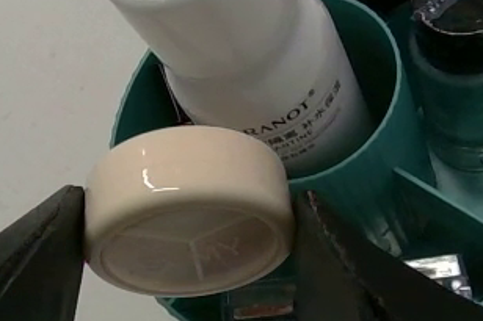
What's the round compact's width?
A: 1.1 inches B: 1.8 inches

B

Estimate depth: the white bottle.
A: 2.1 inches B: 3.1 inches C: 4.7 inches D: 7.1 inches

C

Work out how far the round compact is from the camera's viewpoint.
A: 8.1 inches B: 5.2 inches C: 12.8 inches D: 20.1 inches

B

Measure the straight-line distance from the round compact near (185, 213) to the white bottle near (226, 10).
A: 2.8 inches B: 1.7 inches

B

